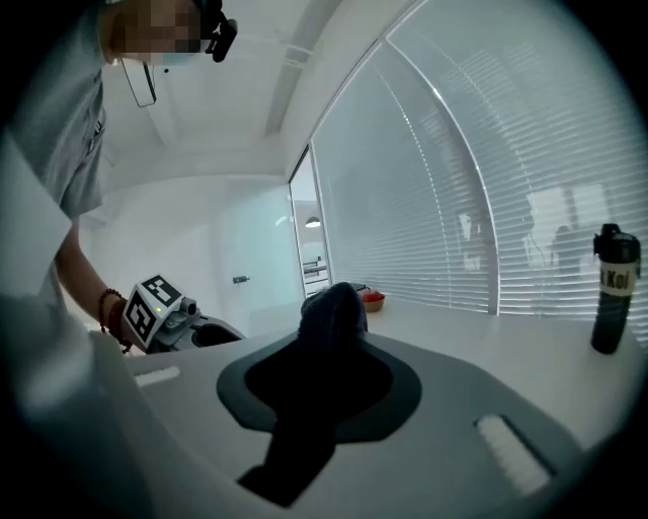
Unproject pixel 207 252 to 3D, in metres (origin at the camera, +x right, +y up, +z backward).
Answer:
(-1.471, 0.019, -1.627)

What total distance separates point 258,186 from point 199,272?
1420 mm

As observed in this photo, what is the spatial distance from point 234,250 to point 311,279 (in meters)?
1.249

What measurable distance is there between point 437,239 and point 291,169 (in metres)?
2.046

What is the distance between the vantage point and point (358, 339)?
0.082m

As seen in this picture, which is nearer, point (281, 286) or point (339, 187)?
point (339, 187)

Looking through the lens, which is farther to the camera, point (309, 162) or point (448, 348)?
point (309, 162)

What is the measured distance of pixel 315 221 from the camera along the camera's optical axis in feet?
8.443

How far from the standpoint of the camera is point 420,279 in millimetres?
615

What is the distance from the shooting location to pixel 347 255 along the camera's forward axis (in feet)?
3.605

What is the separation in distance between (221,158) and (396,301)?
2.734 meters

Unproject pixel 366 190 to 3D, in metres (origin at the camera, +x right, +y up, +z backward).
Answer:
(0.244, 0.386, -0.862)

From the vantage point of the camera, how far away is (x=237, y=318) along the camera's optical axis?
5.543ft

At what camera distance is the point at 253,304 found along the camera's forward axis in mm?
1806

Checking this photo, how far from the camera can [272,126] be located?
78.81 inches

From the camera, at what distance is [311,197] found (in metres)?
2.260

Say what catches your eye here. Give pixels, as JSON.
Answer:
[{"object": "cloth", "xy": [330, 344]}]

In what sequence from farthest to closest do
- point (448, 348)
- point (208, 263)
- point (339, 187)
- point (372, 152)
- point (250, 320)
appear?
point (208, 263)
point (339, 187)
point (372, 152)
point (250, 320)
point (448, 348)
